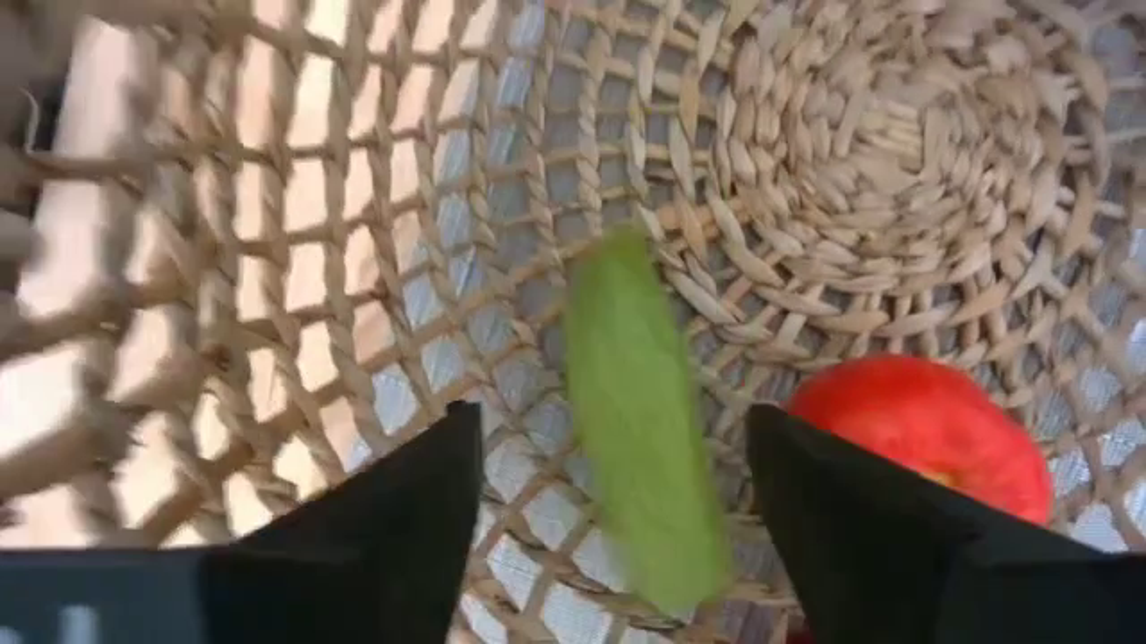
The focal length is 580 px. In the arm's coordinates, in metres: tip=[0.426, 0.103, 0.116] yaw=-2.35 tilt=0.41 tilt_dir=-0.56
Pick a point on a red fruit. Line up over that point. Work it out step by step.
Red fruit: at (921, 437)
Where the gripper would land: (624, 391)
Error right in the picture ≈ 0.085 m
Error up in the picture ≈ -0.012 m
Picture right, in the arm's axes = (cos(yaw), sin(yaw)) = (cos(-2.35), sin(-2.35)) = (-0.703, -0.711)
Picture up, in the arm's axes = (-sin(yaw), cos(yaw)) = (0.711, -0.703)
Move = error right × picture right + error up × picture up = 0.085 × (-0.703, -0.711) + (-0.012) × (0.711, -0.703) = (-0.068, -0.052) m
Target = tip + move = (0.426, 0.103) + (-0.068, -0.052) = (0.358, 0.051) m
Length of the move = √((-0.068)² + (-0.052)²) = 0.086 m
Lined up already (within 0.02 m)? 0.086 ≥ 0.02, so no
